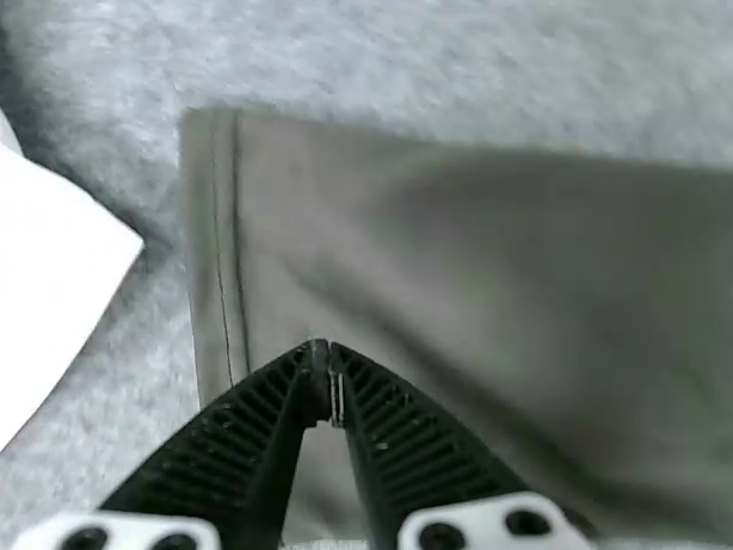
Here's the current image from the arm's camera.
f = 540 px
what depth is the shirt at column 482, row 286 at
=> 18.8 centimeters
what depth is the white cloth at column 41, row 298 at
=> 17.9 centimeters
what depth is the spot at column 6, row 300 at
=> 17.9 centimeters
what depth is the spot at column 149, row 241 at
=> 18.8 centimeters
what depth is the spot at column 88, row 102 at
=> 17.8 centimeters
